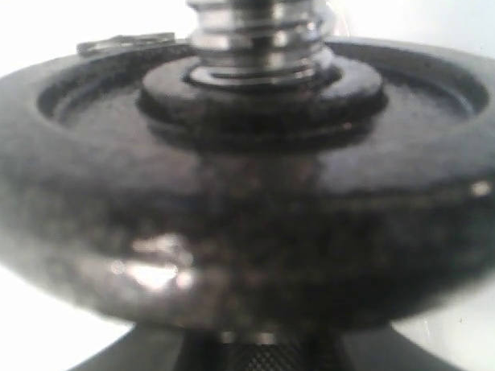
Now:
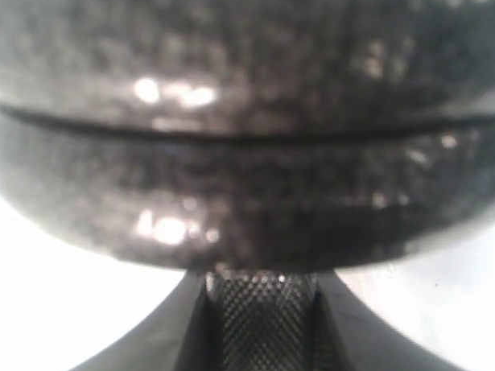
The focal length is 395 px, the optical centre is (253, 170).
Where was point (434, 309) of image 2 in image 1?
[460, 345]
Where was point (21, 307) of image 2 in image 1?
[66, 311]
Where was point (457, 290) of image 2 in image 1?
[484, 328]
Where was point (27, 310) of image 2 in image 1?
[71, 314]
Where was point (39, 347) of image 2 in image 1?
[80, 350]
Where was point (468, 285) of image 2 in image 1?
out of view
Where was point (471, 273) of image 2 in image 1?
out of view
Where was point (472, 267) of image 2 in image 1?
out of view
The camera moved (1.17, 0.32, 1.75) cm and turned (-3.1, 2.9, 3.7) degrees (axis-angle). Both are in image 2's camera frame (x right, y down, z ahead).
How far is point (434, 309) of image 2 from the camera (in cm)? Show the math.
In image 1: (460, 345)
Lens distortion: small
With the camera's turn undone = (460, 345) rotated by (3.1, -2.9, -3.7) degrees = (441, 304)
Shift in x = 441 - 434 = 7 px, too small to triangulate
Depth ≈ 18.8 cm
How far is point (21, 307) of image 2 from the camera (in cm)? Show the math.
In image 1: (66, 311)
Lens distortion: small
With the camera's turn undone = (66, 311) rotated by (3.1, -2.9, -3.7) degrees = (54, 303)
Shift in x = 54 - 21 = 33 px
Pixels from centre = 54 - 253 = -199 px
Depth = (focal length · move right - pixels from centre · move ahead) / shift = (395 · 1.17 - (-199) · 1.75) / 33 = (462.15 - (-348.25)) / 33 = 810.4 / 33 = 24.6 cm
